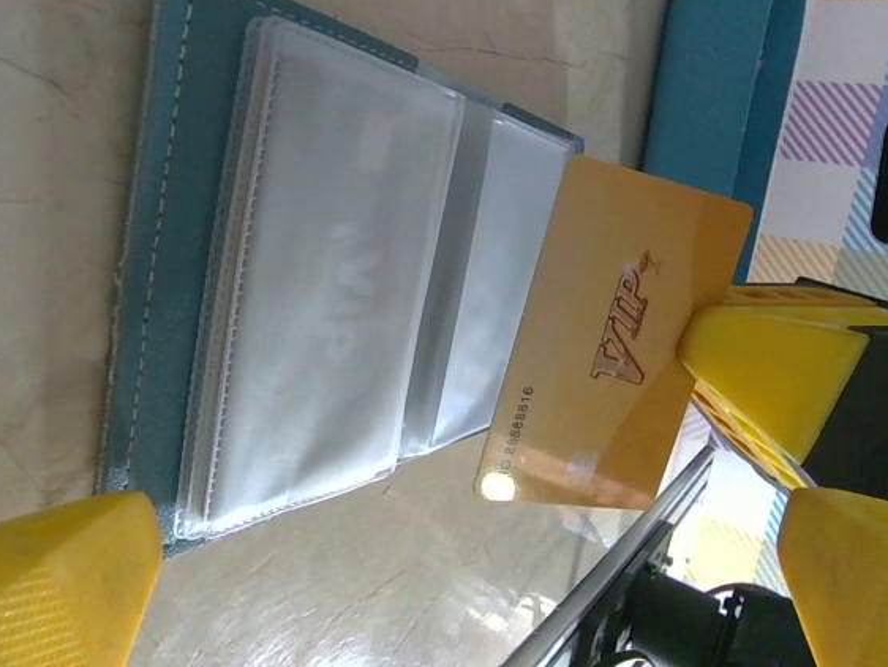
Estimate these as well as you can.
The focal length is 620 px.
Toward which side of the picture must the blue oval tray seen at column 741, row 52 be pushed to come into line with the gripper?
[1] right
[2] left
2
If we drive the gripper forward 0.1 meters, do the fingertips stop short of the point where they'd be even with the blue oval tray seen at column 741, row 52?
[1] No
[2] Yes
2
To end up at the orange credit card seen at column 613, row 335, does the blue oval tray seen at column 741, row 52 have to move farther from the camera or closer to it?
[1] farther
[2] closer
2
Would the orange credit card seen at column 613, row 335 have to shift to the right or to the left to be centred horizontally in the shot?
[1] right
[2] left
2
In screen terms, is the blue oval tray seen at column 741, row 52 up or down from the orange credit card seen at column 613, row 335?
[1] down
[2] up
2
